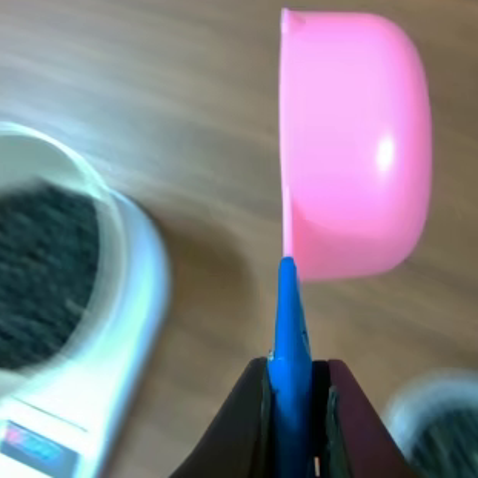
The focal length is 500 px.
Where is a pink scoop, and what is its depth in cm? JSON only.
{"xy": [355, 119], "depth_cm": 10.5}
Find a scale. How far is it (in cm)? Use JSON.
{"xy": [45, 432], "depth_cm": 34.0}
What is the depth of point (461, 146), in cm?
38.5
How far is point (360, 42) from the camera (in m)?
0.112
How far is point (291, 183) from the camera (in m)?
0.104
